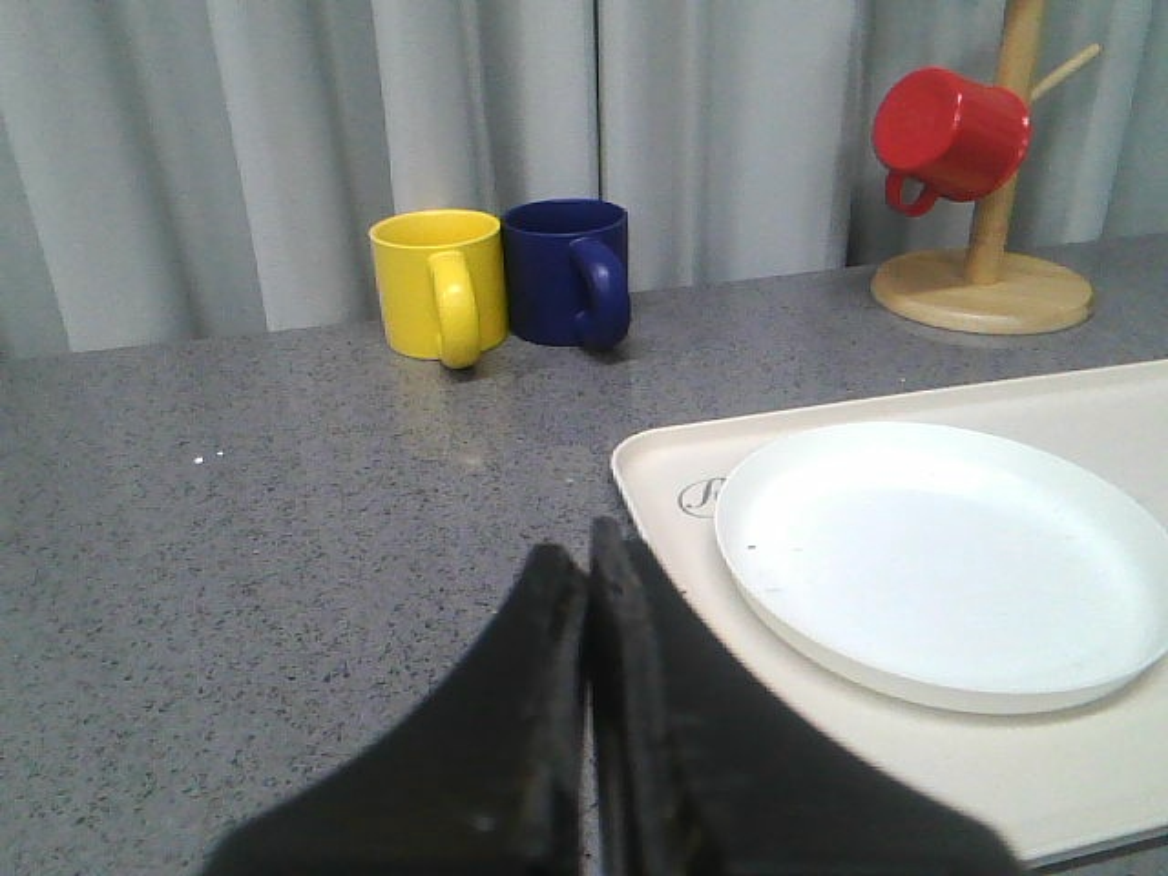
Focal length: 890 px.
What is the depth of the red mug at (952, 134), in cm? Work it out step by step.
Real span ≈ 8.7 cm
Opposite edges: (937, 69), (968, 200)
Span in the image = sqrt((968 - 937)^2 + (200 - 69)^2) = 135 px
Depth = focal length * real span / span in the image = 890 * 8.7 / 135 = 57.4 cm
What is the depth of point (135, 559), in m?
0.43
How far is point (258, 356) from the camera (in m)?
0.63
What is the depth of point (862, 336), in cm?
61.3
